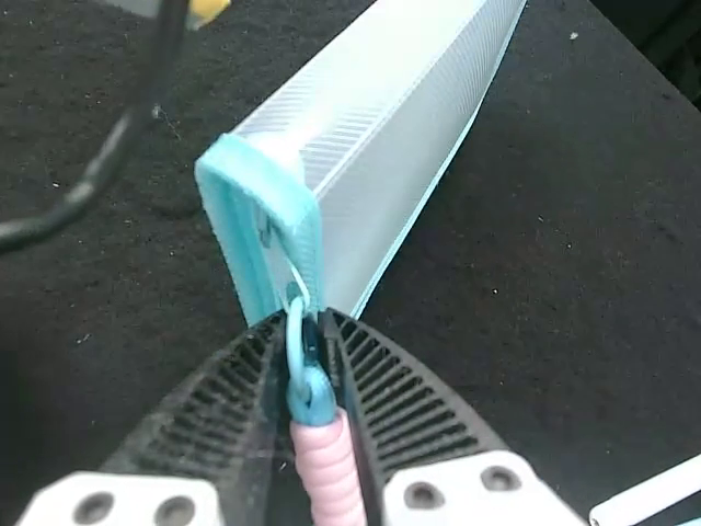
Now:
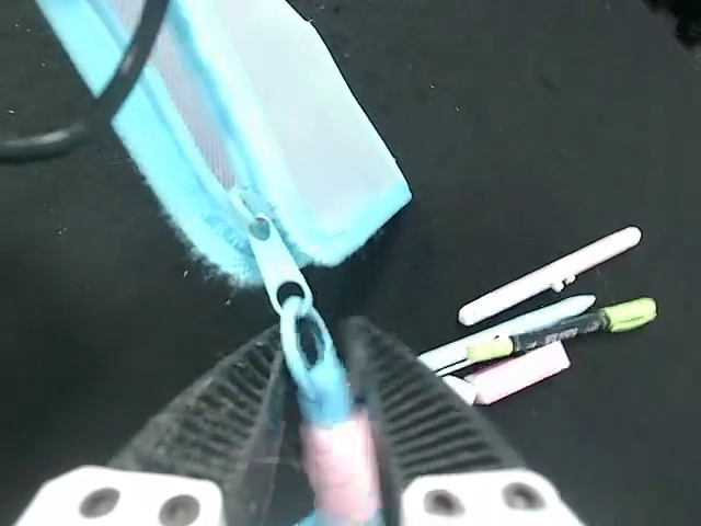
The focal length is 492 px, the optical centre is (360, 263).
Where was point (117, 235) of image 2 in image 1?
[163, 350]
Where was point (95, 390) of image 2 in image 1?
out of view
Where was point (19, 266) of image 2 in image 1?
[23, 370]
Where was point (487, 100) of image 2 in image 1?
[619, 265]
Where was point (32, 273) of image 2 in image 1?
[37, 383]
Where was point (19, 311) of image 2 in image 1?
[2, 434]
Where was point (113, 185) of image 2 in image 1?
[175, 286]
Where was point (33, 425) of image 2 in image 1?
out of view
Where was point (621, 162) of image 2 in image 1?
out of view
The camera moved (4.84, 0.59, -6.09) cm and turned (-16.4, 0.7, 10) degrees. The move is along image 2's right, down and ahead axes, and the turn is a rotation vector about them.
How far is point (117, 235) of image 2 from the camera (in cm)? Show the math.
Same point in image 1: (163, 350)
Lens distortion: small
Without the rotation = (163, 350) rotated by (16.4, -0.7, -10) degrees = (165, 242)
Shift in x = 165 - 117 = 48 px
Pixels from centre = 165 - 360 = -195 px
Depth = (focal length * move right - pixels from centre * move ahead) / shift = (492 * 4.84 - (-195) * (-6.09)) / 48 = (2381.28 - 1187.55) / 48 = 1193.73 / 48 = 24.9 cm
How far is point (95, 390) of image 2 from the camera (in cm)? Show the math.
Same point in image 1: out of view, so can't triangulate
Depth by eye ≈ 23.8 cm
